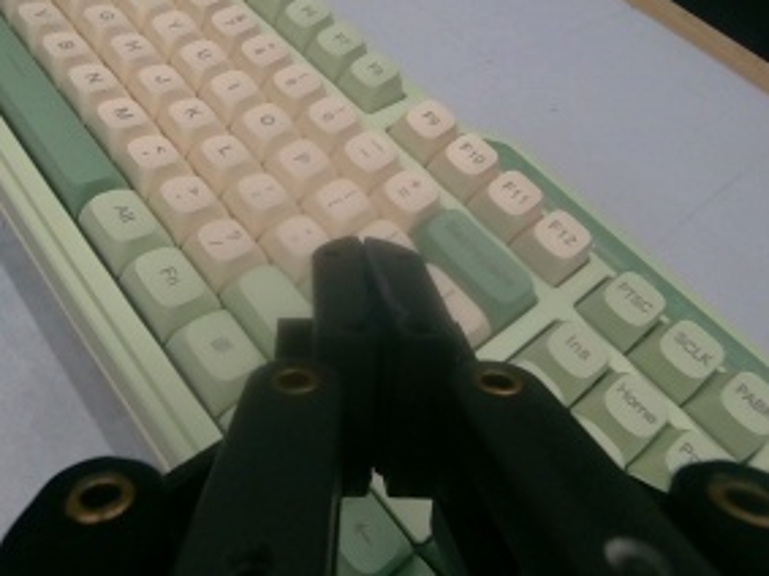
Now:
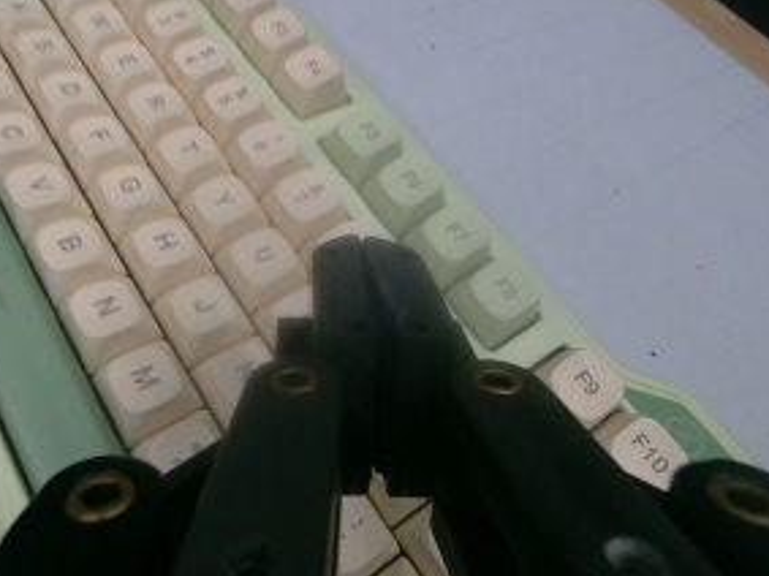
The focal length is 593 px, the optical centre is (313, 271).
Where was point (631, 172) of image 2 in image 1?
[506, 51]
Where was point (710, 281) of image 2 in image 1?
[566, 118]
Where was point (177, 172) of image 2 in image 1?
[142, 9]
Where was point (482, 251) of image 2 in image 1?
[362, 49]
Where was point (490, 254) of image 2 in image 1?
[369, 52]
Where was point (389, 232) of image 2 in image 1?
[299, 49]
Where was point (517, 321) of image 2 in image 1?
[389, 90]
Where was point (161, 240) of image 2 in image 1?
[132, 44]
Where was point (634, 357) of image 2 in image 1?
hidden
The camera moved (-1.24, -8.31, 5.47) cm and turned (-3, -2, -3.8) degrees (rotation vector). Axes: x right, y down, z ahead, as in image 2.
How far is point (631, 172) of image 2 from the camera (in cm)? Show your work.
In image 1: (506, 51)
Lens distortion: small
With the camera's turn undone = (506, 51) rotated by (3, 2, 3.8) degrees = (549, 26)
Parallax in y = 26 − 172 = -146 px
Pixels from centre = 26 − 271 = -245 px
Depth = (focal length × move down − pixels from centre × move ahead) ÷ parallax = (593 × (-8.31) − (-245) × 5.47) ÷ (-146) = (-4927.83 − (-1340.15)) ÷ (-146) = -3587.68 ÷ (-146) = 24.6 cm
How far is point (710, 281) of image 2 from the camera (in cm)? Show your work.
In image 1: (566, 118)
Lens distortion: small
With the camera's turn undone = (566, 118) rotated by (3, 2, 3.8) degrees = (606, 100)
Parallax in y = 100 − 281 = -181 px
Pixels from centre = 100 − 271 = -171 px
Depth = (focal length × move down − pixels from centre × move ahead) ÷ parallax = (593 × (-8.31) − (-171) × 5.47) ÷ (-181) = (-4927.83 − (-935.37)) ÷ (-181) = -3992.46 ÷ (-181) = 22.1 cm
